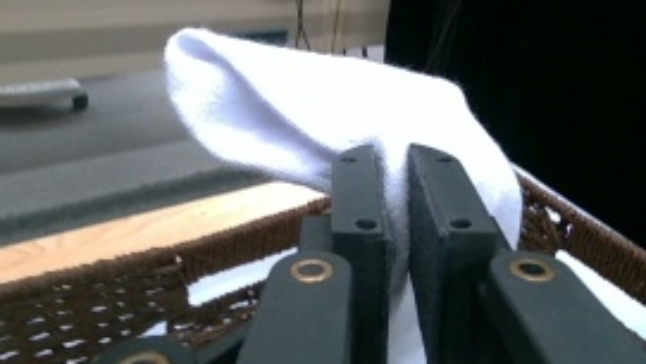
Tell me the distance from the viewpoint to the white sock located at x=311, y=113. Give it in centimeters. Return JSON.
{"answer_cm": 10.6}
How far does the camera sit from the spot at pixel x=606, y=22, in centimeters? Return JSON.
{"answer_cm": 126.1}
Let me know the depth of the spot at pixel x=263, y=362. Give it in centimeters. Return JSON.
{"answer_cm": 5.5}
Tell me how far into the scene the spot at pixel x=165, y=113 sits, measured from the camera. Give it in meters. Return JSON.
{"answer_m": 1.920}
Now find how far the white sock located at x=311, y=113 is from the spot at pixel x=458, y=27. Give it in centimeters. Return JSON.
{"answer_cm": 151.4}
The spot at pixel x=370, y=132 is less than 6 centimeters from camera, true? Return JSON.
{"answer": false}
